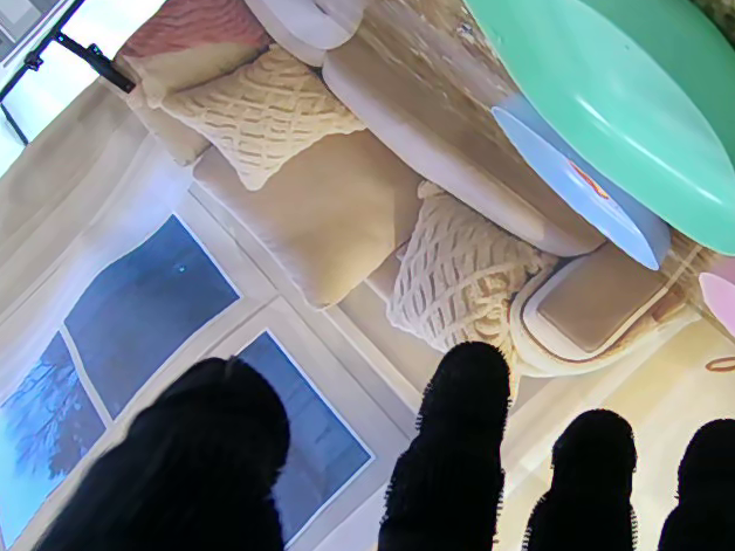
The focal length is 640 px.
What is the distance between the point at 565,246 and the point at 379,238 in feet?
0.744

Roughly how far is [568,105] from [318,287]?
0.539m

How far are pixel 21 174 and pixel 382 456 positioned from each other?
0.768m

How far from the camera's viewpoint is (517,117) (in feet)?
1.183

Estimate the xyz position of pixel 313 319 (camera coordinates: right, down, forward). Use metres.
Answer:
(-0.058, 0.052, 0.763)

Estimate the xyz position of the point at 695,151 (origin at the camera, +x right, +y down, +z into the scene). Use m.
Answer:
(0.121, -0.047, 0.223)

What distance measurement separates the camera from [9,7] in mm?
1898

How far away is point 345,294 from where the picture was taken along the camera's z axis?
76.1cm

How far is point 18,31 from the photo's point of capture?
185.9 centimetres

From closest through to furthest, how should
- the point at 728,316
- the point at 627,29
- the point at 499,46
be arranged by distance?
the point at 627,29, the point at 499,46, the point at 728,316

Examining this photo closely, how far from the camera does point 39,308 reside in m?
0.974

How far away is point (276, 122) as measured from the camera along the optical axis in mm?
930

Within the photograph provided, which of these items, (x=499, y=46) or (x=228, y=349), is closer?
(x=499, y=46)

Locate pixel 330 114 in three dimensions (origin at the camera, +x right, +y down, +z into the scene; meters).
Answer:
(-0.042, -0.212, 0.903)

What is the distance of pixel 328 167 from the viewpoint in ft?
2.852

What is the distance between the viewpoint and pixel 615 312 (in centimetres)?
61.5

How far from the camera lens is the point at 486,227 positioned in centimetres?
72.6

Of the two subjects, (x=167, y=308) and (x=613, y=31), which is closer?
(x=613, y=31)

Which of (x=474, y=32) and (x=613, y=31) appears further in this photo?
(x=474, y=32)

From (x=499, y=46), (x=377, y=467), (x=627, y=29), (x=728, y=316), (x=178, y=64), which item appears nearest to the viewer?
(x=627, y=29)

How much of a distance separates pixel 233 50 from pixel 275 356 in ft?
1.657

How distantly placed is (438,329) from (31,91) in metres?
1.802

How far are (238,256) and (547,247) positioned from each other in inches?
15.34
